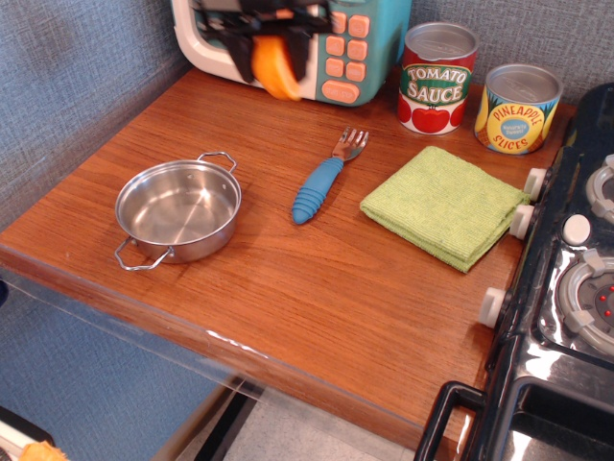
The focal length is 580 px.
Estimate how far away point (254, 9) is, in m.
0.415
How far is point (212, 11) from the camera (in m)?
0.425
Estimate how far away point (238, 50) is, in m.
0.442
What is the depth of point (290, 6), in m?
0.412
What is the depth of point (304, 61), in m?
0.444
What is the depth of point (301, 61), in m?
0.444
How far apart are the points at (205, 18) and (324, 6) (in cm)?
9.2
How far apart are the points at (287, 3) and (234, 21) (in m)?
0.044
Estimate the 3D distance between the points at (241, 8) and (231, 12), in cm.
1.0
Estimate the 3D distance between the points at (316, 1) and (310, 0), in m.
0.005
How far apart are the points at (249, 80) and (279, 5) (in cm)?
7.1
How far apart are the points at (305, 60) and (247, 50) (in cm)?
4.8
